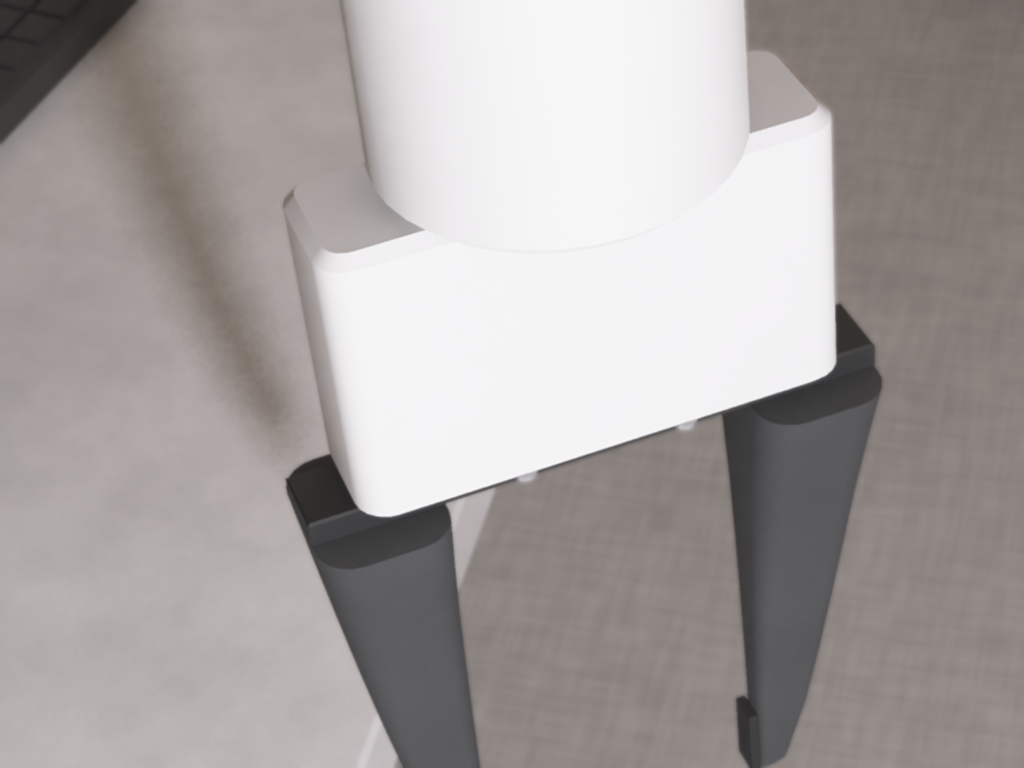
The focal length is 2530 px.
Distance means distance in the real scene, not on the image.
Going straight from the spot at <814, 466> to the spot at <7, 89> covers 0.590 m.
Checking the spot at <539, 485> against the spot at <814, 466>, the one with less depth is the spot at <814, 466>.
Measured from the camera, the farther of the spot at <741, 151> and the spot at <7, 89> is the spot at <7, 89>.
In this image, the depth of the spot at <289, 258> is roughly 0.954 m.
